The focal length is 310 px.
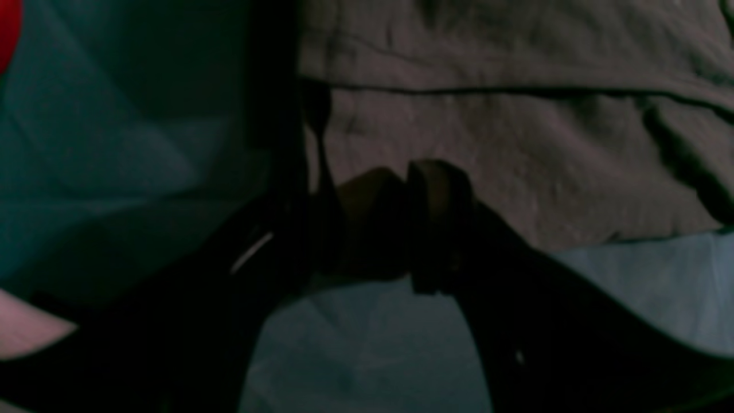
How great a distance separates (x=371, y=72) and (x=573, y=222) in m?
0.118

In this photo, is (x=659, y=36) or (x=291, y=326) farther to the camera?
(x=659, y=36)

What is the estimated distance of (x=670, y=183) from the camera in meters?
0.172

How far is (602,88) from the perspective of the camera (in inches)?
5.75

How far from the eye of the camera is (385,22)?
111 millimetres

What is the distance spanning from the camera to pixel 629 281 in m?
0.175

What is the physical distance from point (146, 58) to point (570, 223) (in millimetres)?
181

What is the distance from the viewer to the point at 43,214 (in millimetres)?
91

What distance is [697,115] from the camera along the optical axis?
0.170 metres

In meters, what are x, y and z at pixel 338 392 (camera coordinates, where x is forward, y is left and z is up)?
(0.130, 0.015, -0.076)

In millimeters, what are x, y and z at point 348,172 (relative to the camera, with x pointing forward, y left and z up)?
(113, 9, 13)

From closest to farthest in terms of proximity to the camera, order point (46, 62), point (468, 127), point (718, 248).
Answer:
point (46, 62) < point (468, 127) < point (718, 248)

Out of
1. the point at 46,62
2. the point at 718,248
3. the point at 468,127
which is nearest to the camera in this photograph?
the point at 46,62

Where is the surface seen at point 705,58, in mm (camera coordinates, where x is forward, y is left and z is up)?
(166, -181, 83)

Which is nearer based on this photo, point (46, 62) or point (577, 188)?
point (46, 62)

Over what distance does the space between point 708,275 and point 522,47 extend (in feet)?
0.715

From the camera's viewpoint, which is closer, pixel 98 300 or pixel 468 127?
pixel 98 300

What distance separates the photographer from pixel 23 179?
8.8 centimetres

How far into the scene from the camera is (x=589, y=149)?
0.491 feet

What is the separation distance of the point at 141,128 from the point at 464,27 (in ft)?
0.396

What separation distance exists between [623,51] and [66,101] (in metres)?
0.223

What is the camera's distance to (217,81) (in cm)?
10.2

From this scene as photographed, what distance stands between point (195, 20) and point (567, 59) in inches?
5.87
